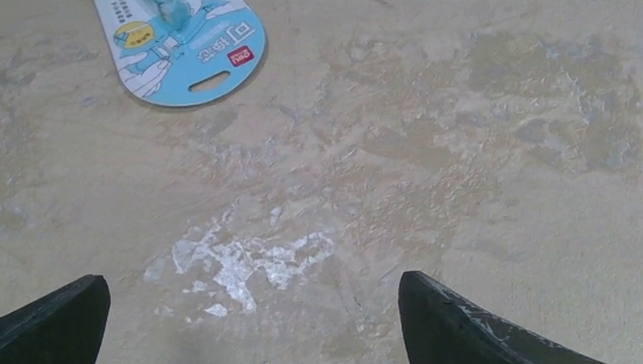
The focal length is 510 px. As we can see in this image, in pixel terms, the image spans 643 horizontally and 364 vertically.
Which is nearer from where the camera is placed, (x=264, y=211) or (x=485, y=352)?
(x=485, y=352)

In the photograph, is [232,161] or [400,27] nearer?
[232,161]

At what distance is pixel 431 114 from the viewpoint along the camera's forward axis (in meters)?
0.24

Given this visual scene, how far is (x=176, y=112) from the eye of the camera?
24.6 centimetres

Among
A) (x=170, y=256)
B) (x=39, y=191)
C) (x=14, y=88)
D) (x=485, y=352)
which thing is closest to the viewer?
(x=485, y=352)

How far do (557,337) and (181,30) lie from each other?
0.23 metres

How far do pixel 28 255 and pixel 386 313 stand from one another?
0.15 metres

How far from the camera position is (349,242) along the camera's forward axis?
0.20 m

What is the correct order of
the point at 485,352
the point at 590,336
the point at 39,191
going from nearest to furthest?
the point at 485,352 < the point at 590,336 < the point at 39,191

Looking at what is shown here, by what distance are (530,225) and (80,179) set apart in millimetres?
196

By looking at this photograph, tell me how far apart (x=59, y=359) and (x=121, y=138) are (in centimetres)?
15.0

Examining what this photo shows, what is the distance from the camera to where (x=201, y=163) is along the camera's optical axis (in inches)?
8.99

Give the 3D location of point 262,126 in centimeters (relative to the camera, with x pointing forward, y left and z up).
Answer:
(23.8, 2.9, 2.6)

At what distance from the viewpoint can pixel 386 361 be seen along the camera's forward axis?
17.9 cm

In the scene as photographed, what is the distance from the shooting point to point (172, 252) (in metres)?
0.20

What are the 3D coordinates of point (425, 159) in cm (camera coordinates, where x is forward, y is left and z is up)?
(22.3, -4.4, 0.9)

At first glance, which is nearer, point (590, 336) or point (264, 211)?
point (590, 336)

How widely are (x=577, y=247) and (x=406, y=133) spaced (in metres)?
0.08

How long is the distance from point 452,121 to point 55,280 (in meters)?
0.18

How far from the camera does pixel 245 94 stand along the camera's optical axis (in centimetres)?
24.9

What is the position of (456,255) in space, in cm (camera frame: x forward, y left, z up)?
(19.9, -5.1, -2.8)

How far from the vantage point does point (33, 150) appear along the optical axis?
0.24m

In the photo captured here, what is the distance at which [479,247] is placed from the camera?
7.87 inches
